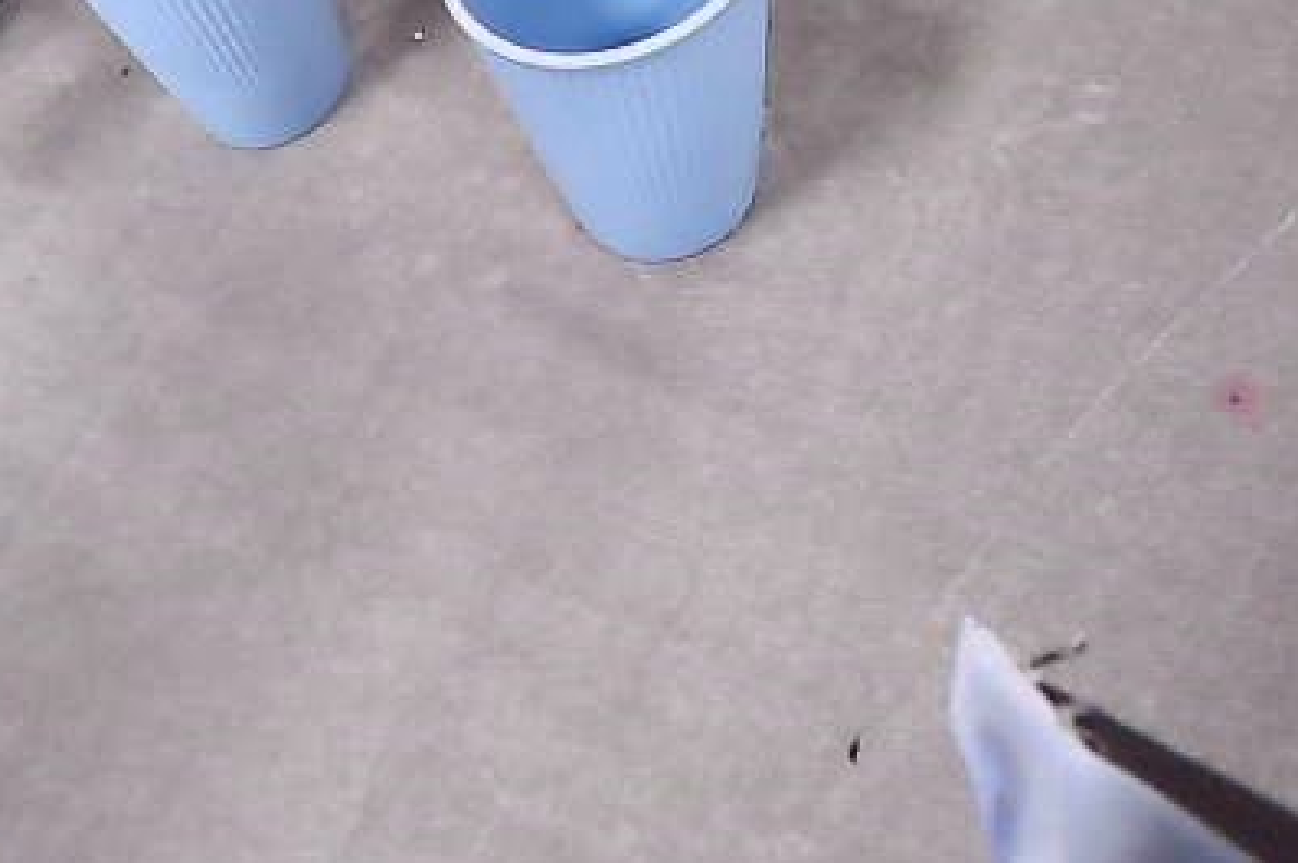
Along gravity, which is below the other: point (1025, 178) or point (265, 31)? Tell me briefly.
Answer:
The one that's lower is point (1025, 178).
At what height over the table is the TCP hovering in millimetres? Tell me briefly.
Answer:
The fingertips are 245 mm off the table.
